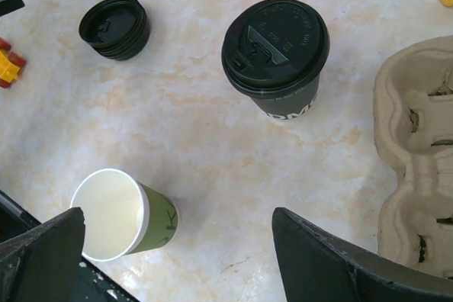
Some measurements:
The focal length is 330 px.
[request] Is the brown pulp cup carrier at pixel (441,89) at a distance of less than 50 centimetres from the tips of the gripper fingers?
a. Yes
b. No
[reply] a. Yes
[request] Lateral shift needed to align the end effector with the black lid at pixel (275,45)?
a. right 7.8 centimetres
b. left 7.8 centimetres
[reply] a. right 7.8 centimetres
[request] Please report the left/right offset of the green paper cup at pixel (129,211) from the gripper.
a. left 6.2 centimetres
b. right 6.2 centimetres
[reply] a. left 6.2 centimetres
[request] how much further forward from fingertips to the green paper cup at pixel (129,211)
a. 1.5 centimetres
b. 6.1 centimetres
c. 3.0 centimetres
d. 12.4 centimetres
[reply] d. 12.4 centimetres
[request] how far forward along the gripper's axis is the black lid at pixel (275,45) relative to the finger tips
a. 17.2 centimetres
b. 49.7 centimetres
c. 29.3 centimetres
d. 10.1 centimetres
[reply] a. 17.2 centimetres
